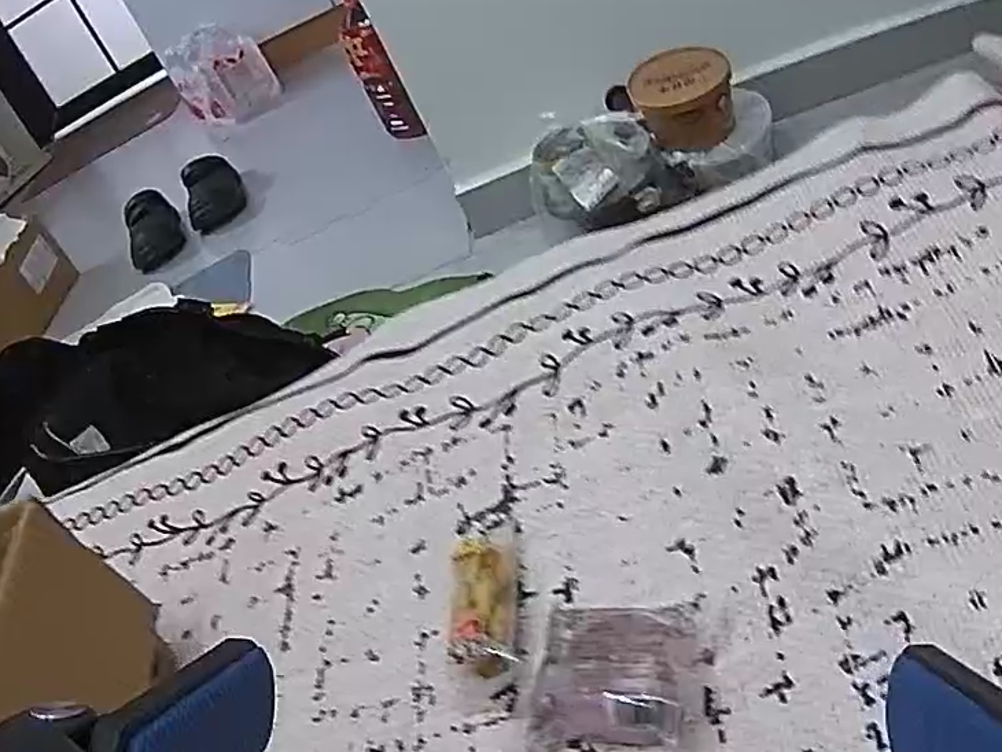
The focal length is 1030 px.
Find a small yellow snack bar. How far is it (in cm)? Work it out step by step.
Pixel: (483, 623)
Edges: (482, 677), (487, 534)
Size in pixels = sqrt((487 - 482)^2 + (677 - 534)^2) = 143 px
True size ≈ 4.6 cm
Depth = focal length * true size / size in pixels = 1030 * 4.6 / 143 = 33.1 cm
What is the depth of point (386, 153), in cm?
171.2
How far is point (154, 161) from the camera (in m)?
2.272
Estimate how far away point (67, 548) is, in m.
0.332
